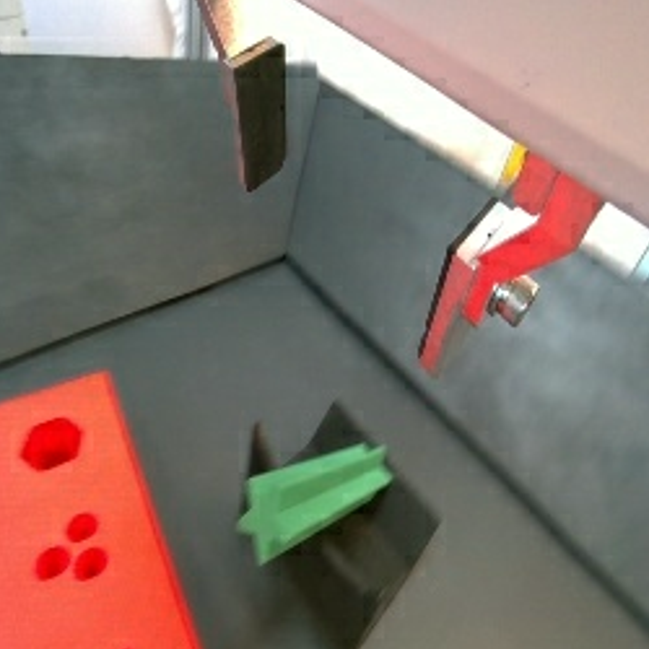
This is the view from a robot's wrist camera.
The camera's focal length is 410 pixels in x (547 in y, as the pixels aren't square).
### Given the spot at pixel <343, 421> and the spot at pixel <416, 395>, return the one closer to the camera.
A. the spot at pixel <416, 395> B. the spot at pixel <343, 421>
B. the spot at pixel <343, 421>

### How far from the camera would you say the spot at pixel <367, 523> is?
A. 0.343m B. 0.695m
A. 0.343m

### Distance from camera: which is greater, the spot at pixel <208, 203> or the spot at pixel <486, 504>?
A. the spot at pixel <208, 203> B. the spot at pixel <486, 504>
A. the spot at pixel <208, 203>

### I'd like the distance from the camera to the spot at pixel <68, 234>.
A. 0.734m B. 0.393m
B. 0.393m

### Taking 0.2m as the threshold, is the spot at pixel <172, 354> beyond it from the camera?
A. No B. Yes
B. Yes

